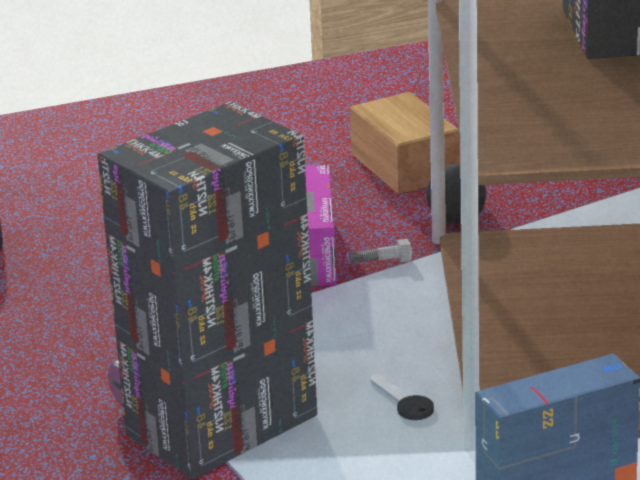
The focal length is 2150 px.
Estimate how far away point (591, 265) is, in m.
1.348
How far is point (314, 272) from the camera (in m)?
1.349
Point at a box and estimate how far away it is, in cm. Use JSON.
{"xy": [210, 285], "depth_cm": 112.8}
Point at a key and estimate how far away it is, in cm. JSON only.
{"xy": [405, 402], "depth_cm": 122.3}
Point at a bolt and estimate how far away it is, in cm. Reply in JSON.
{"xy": [382, 253], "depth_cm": 136.7}
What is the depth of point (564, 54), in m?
1.236
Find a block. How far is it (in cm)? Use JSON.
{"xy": [399, 140], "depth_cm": 144.6}
